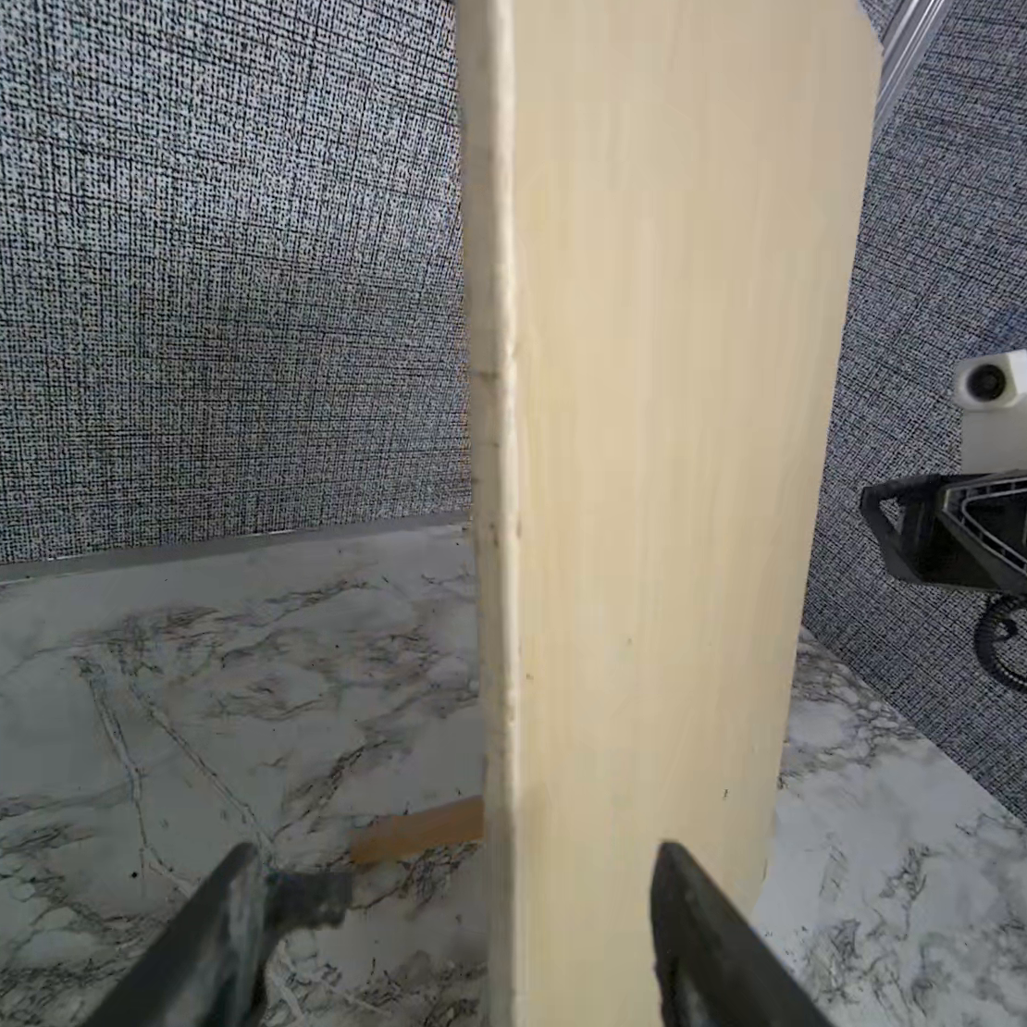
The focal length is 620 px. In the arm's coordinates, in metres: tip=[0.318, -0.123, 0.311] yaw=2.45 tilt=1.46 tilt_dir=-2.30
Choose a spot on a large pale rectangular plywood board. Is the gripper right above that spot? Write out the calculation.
Large pale rectangular plywood board: pixel (663, 82)
Spot straight below the gripper: below the picture
Error right in the picture ≈ 0.013 m
Error up in the picture ≈ 0.086 m
Picture right, in the arm's axes = (cos(yaw), sin(yaw)) = (cos(2.45), sin(2.45)) = (-0.770, 0.638)
Picture up, in the arm's axes = (-sin(yaw), cos(yaw)) = (-0.638, -0.770)
Move = error right × picture right + error up × picture up = 0.013 × (-0.770, 0.638) + 0.086 × (-0.638, -0.770) = (-0.065, -0.058) m
Goal = tip + move = (0.318, -0.123) + (-0.065, -0.058) = (0.253, -0.181) m
Distance to move = √((-0.065)² + (-0.058)²) = 0.087 m
Lined up (within 0.02 m)? 0.087 ≥ 0.02, so no
